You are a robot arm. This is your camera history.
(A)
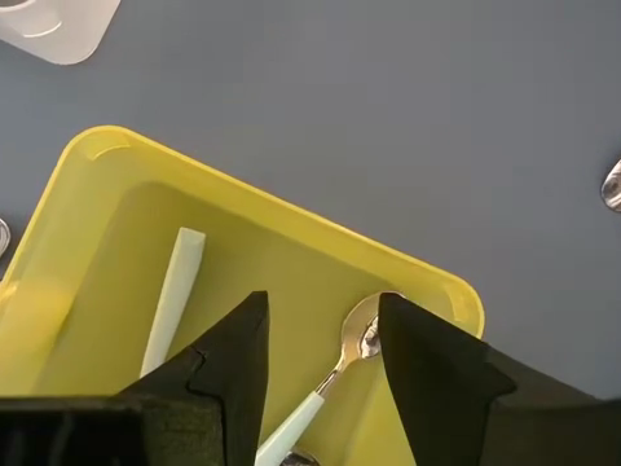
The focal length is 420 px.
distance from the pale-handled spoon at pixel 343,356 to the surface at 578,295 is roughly 149 mm
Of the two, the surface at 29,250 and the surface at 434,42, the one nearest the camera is the surface at 29,250.
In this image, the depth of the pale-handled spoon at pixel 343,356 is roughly 233 mm.
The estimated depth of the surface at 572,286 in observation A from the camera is 258 mm.
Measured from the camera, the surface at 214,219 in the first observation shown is 225 mm away.
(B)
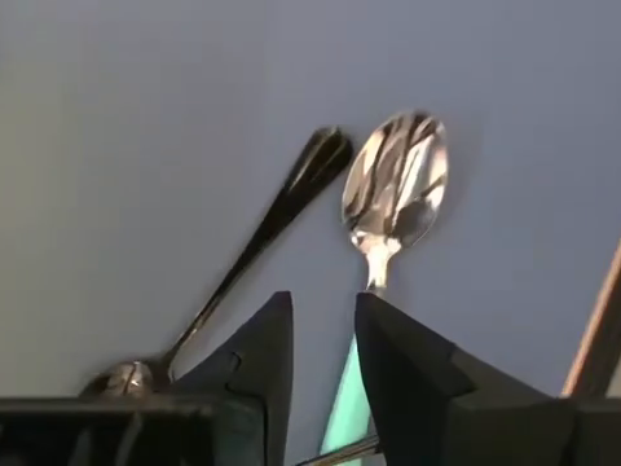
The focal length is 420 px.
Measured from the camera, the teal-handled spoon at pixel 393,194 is 169 mm away.
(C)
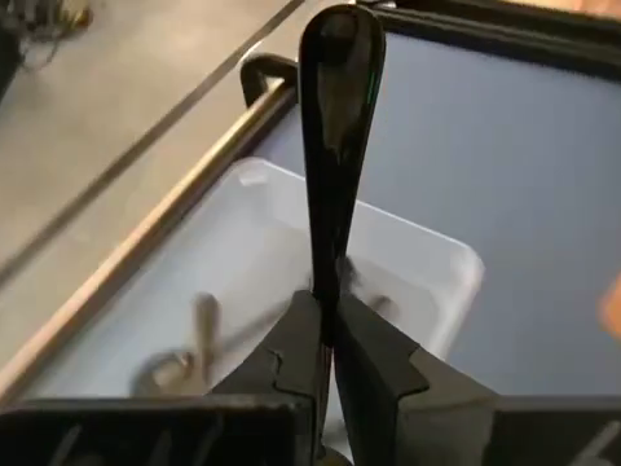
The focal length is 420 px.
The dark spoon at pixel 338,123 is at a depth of 81 mm.
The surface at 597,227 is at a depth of 334 mm.
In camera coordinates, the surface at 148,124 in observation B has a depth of 149 mm.
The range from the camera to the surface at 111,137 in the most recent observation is 1818 mm.
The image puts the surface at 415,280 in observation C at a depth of 311 mm.
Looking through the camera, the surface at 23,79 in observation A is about 217 mm away.
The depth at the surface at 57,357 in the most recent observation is 294 mm.
